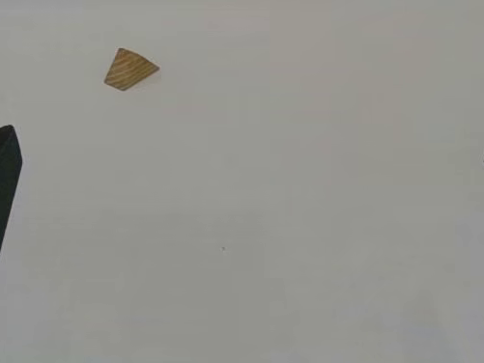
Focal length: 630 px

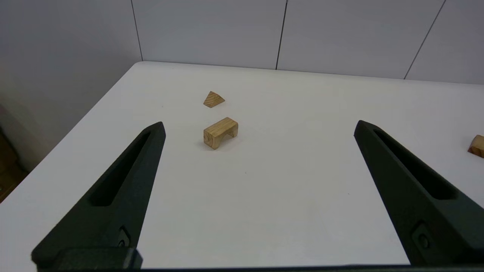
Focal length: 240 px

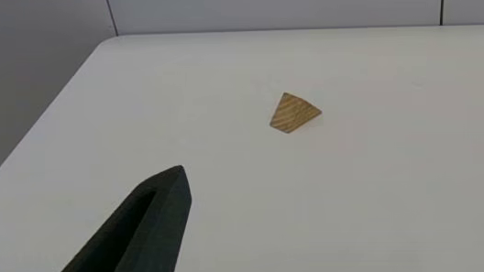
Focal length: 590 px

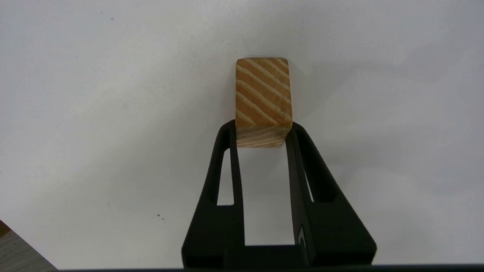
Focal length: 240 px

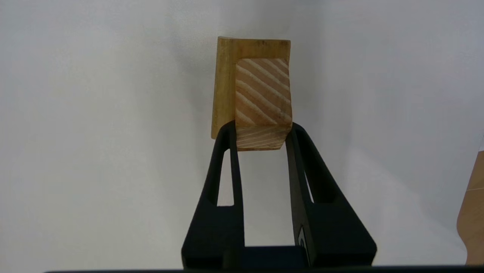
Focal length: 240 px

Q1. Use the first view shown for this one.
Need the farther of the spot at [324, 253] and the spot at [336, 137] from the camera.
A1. The spot at [336, 137], I'd say.

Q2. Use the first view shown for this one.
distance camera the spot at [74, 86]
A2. I'd estimate 0.533 m.

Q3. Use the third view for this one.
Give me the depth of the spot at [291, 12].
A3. Its depth is about 0.735 m.

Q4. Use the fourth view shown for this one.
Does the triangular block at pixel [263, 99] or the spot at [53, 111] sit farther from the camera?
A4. The spot at [53, 111] is more distant.

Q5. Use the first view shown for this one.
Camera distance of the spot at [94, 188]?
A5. It's about 0.432 m away.

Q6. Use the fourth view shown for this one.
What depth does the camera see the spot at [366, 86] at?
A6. 0.119 m or so.

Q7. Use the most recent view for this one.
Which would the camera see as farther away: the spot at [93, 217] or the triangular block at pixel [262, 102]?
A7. That's the spot at [93, 217].

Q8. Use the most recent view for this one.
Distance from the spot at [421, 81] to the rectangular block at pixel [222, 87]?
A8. Best guess: 0.150 m.

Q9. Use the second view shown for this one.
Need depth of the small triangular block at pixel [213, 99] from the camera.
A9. I'd estimate 0.548 m.

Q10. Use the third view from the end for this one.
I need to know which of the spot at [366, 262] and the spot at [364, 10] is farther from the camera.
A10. The farther one is the spot at [364, 10].

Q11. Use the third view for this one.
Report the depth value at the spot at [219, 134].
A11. I'd say 0.555 m.

